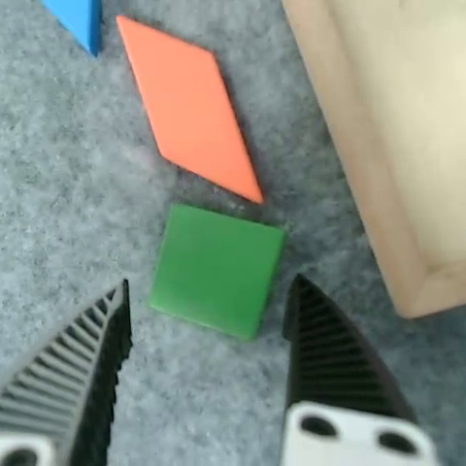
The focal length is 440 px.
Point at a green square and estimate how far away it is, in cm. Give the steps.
Pixel: (217, 261)
Opposite edges: (159, 258), (269, 285)
Apparent size = √((269 − 159)² + (285 − 258)²) = 113 px
True size ≈ 3.5 cm
Distance = focal length × true size ÷ apparent size = 440 × 3.5 ÷ 113 = 13.6 cm
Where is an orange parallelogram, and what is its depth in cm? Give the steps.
Pixel: (193, 123)
Opposite edges: (150, 122), (228, 96)
Apparent size = √((228 − 150)² + (122 − 96)²) = 82 px
True size ≈ 2.5 cm
Distance = focal length × true size ÷ apparent size = 440 × 2.5 ÷ 82 = 13.4 cm
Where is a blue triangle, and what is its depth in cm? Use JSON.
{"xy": [80, 15], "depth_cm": 14.3}
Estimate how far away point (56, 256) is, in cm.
15.7
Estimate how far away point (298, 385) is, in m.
0.084
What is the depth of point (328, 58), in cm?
12.5
